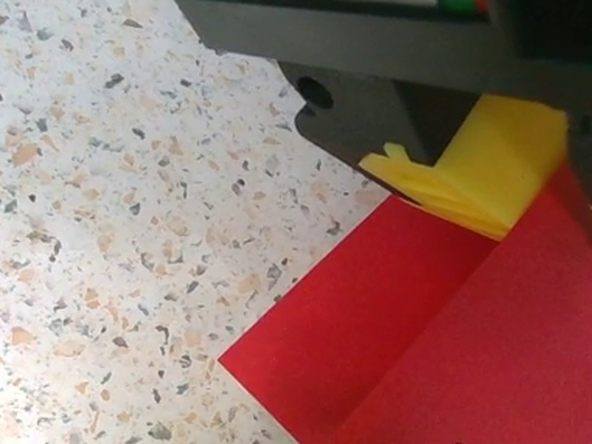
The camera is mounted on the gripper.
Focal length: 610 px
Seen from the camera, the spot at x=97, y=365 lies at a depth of 131mm.
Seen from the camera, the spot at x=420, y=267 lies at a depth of 147mm.
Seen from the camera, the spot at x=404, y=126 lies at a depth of 78mm.
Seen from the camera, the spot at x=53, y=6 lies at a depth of 143mm.
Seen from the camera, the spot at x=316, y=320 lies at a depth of 141mm.
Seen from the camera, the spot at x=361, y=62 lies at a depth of 65mm.
